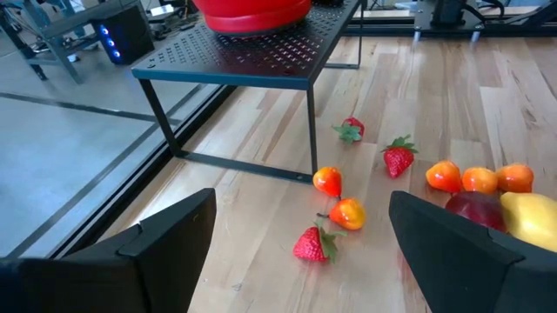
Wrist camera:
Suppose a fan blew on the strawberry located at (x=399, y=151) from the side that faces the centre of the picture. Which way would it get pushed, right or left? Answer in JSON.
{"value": "right"}

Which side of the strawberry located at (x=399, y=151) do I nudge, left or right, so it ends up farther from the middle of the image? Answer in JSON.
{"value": "left"}

